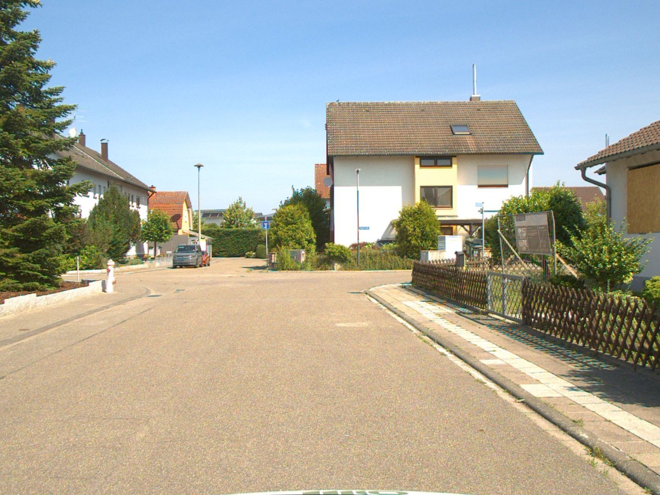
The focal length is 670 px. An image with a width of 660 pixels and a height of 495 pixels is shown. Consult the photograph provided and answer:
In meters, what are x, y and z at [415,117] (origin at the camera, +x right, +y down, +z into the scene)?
(5.89, -8.58, 46.09)

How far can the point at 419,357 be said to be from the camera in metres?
8.83

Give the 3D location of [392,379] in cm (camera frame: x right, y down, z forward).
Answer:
(68, 137, 729)

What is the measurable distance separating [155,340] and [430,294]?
966cm

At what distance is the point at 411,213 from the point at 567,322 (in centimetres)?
2615

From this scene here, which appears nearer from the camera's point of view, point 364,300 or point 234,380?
point 234,380

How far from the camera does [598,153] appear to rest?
18425 millimetres

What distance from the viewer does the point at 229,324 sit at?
12082 mm

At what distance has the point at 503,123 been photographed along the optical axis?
45.3 m

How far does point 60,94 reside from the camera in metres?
19.5

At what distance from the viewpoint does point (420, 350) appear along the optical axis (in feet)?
31.2

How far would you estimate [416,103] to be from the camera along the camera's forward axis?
1881 inches

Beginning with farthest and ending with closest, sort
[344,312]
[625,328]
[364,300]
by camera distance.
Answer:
[364,300], [344,312], [625,328]

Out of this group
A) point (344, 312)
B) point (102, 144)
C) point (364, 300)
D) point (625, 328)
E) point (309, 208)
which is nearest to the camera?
point (625, 328)

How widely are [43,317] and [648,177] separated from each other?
47.2ft

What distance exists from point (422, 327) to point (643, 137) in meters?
8.54

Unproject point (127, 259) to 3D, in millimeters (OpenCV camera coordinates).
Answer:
(-14755, 804, 48363)

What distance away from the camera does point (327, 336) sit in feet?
35.0

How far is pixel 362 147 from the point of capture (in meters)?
42.5

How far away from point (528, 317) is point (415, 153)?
31027 millimetres

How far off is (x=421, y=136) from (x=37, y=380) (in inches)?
1516

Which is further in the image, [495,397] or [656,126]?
[656,126]

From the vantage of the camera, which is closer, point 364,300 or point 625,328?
point 625,328
